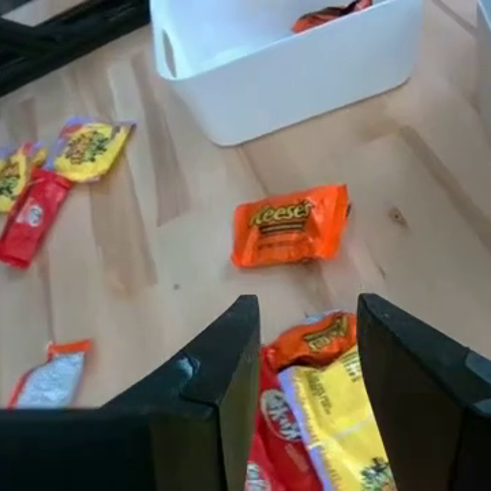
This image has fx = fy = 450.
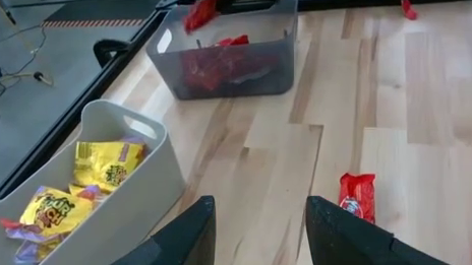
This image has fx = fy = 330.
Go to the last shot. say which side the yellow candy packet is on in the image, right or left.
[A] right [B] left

[B]

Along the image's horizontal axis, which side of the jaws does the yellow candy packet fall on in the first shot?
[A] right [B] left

[B]

